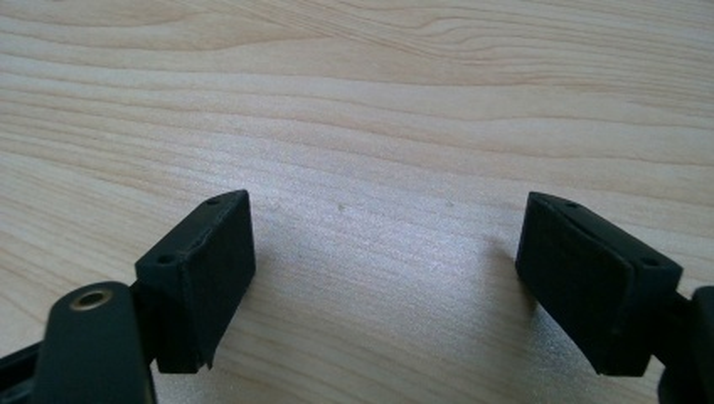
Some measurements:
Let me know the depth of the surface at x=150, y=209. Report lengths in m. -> roughly 0.111 m
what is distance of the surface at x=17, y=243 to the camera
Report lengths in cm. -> roughly 10.5 cm
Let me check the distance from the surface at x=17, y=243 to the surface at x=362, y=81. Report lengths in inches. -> roughly 4.7 in
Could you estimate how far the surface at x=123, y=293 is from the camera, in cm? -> roughly 5.9 cm
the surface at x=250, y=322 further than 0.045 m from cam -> yes
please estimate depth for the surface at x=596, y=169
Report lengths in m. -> roughly 0.118 m
